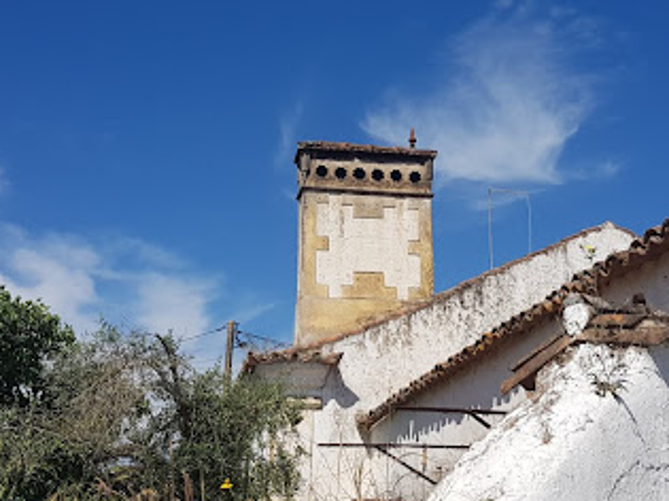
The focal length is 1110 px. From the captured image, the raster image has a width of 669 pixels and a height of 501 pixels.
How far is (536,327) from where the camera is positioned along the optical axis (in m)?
12.2

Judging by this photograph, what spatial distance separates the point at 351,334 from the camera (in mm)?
17206

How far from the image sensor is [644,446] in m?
5.93

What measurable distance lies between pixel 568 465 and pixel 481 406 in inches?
300

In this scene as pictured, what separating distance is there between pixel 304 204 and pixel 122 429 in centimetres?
803

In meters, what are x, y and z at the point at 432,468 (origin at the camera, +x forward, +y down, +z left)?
(14.09, 2.72, -1.23)

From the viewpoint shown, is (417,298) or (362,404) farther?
(417,298)

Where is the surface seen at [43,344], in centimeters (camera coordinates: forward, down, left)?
(1649, 135, 419)

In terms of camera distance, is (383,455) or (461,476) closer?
(461,476)

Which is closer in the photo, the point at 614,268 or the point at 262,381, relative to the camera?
the point at 614,268

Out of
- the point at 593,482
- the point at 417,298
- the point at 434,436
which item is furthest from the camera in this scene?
the point at 417,298

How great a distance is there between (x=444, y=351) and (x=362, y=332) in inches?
53.6

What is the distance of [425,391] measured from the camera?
576 inches

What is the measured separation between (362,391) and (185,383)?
423 centimetres

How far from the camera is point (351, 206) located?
2068cm

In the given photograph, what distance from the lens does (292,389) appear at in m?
16.6

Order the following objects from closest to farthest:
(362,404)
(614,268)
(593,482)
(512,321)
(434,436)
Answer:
1. (593,482)
2. (614,268)
3. (512,321)
4. (434,436)
5. (362,404)

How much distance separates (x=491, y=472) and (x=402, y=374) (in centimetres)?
1160

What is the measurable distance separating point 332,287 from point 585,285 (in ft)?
36.6

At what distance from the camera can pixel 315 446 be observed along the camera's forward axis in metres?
16.3

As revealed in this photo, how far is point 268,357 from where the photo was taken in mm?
16373

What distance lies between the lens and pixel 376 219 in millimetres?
20687

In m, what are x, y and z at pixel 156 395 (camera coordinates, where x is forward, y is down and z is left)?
(13.46, 1.71, 2.10)
